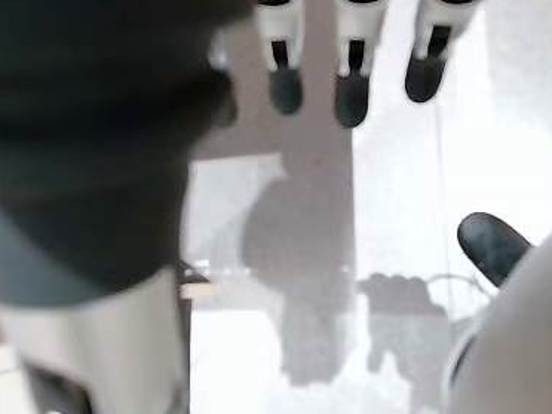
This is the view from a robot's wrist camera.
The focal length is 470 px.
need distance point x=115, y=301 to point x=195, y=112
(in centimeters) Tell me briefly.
That's roughly 3.7 centimeters.
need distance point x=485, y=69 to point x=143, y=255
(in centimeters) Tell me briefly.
That's roughly 63.3 centimeters.
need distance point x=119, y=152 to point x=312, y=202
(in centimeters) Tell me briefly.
That's roughly 59.3 centimeters.
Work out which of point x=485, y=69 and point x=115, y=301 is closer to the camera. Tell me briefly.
Closer: point x=115, y=301
